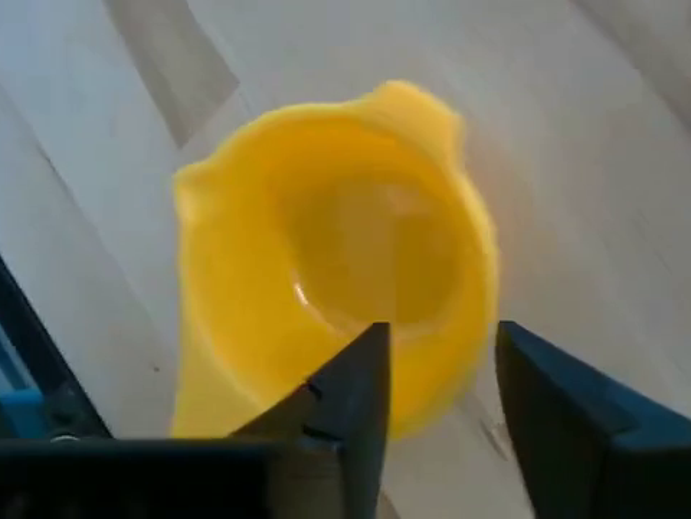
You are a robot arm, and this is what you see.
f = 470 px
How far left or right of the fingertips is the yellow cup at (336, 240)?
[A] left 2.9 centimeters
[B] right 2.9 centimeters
A
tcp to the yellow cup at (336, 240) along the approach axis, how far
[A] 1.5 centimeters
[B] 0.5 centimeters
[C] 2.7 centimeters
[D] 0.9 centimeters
C
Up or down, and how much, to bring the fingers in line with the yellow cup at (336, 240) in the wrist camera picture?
Up 1.6 centimeters.
